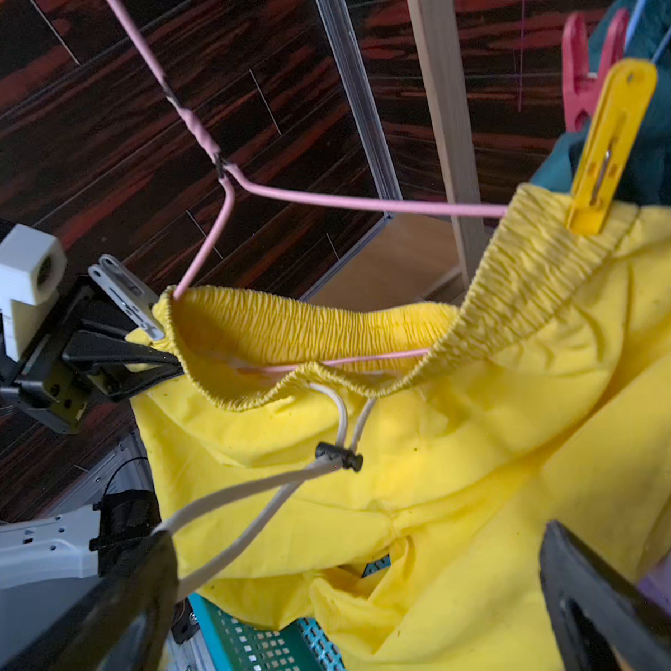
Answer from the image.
The forward offset of the yellow clothespin at pixel (628, 91) from the gripper's fingertips along the approach axis is ninety-four millimetres.
Measured from the camera, the red clothespin at pixel (583, 85) is one hundred sixty-six millimetres away.
Relative to my fingers, the red clothespin at pixel (583, 85) is on my right.
The lateral offset of the yellow clothespin at pixel (628, 91) from the gripper fingertips is ninety-eight millimetres right.
Looking through the wrist camera, the vertical separation between the gripper's forward line and the yellow clothespin at pixel (628, 91) is one hundred millimetres up.
To point right at the red clothespin at pixel (583, 85), the image-frame shift for the gripper is up.
